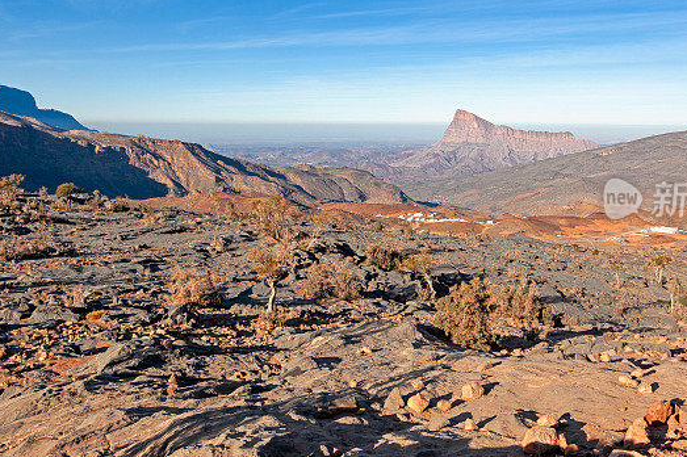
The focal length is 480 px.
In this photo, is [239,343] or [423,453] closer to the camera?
[423,453]

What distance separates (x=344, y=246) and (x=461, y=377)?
20002 millimetres

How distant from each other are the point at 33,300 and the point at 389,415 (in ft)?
42.9

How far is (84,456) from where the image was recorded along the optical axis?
6.62 m

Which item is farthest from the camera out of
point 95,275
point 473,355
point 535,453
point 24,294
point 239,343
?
point 95,275

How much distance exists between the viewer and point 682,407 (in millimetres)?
6069

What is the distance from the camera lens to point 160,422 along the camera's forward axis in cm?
738

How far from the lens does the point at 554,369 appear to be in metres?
9.18

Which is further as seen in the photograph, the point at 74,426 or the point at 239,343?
the point at 239,343

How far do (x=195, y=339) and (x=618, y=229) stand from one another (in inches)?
2977

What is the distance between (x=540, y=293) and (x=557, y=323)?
4.60m

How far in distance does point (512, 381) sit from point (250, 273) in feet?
48.5

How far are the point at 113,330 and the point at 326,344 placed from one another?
6.01m

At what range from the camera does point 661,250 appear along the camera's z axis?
47272mm

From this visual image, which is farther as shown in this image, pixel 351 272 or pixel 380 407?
pixel 351 272

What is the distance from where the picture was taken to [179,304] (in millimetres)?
15914

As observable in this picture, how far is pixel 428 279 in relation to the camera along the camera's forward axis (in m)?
21.4

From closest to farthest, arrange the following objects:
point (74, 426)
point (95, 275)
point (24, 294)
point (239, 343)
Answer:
point (74, 426) → point (239, 343) → point (24, 294) → point (95, 275)

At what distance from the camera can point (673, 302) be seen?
863 inches

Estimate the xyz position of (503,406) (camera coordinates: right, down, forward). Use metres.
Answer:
(2.55, 2.81, 7.64)

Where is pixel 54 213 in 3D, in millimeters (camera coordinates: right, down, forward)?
(-21646, -1187, 37306)

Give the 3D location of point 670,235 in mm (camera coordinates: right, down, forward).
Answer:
(45202, 1043, 63988)

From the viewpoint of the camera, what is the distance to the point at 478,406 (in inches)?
307
